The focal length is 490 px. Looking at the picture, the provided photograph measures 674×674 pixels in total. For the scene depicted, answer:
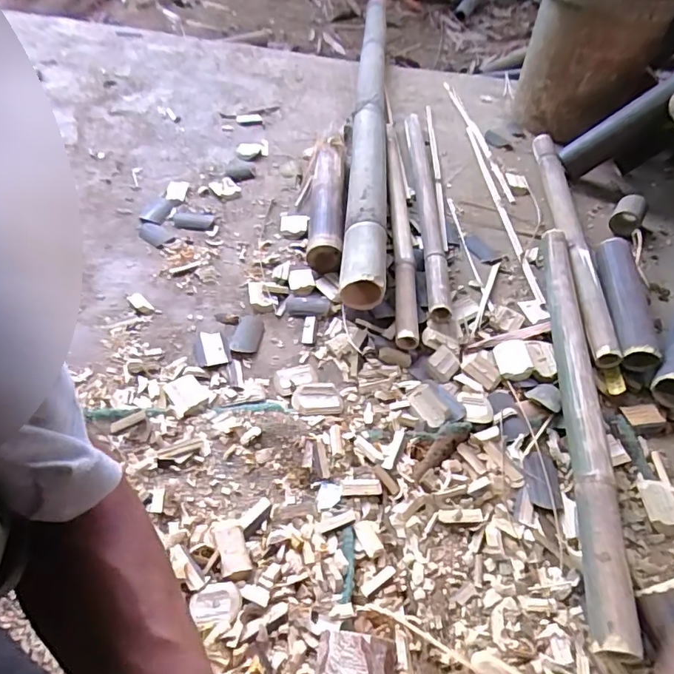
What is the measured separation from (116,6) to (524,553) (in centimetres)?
239.6

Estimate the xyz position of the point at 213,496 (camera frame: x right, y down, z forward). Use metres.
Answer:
(-0.142, 0.182, 0.567)

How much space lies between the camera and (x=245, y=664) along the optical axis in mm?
462

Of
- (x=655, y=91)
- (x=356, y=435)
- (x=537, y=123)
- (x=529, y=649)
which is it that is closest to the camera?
(x=529, y=649)

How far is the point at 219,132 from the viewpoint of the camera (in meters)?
1.071

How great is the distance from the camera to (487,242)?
896mm

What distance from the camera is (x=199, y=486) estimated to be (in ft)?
1.879

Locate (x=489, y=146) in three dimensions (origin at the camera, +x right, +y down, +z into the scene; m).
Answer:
(0.348, -0.438, 1.117)

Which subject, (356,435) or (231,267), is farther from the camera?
(231,267)

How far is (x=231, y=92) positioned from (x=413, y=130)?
1.558ft

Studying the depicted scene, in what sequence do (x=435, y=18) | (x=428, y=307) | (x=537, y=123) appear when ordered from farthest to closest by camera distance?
(x=435, y=18) → (x=537, y=123) → (x=428, y=307)

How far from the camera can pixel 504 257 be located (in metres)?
0.874

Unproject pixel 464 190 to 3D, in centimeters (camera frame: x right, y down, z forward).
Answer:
(26.0, -30.1, 100.2)

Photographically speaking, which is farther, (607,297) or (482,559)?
(607,297)

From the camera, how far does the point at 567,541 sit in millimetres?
568

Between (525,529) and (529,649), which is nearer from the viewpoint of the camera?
(529,649)

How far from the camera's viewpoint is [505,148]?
1.123 m

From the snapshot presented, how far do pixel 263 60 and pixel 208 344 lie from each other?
989 millimetres

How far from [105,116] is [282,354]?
0.743 m

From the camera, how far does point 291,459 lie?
1.960ft

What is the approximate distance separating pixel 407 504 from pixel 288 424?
171 millimetres

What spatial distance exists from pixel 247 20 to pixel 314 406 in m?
1.772

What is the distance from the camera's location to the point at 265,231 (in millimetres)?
869
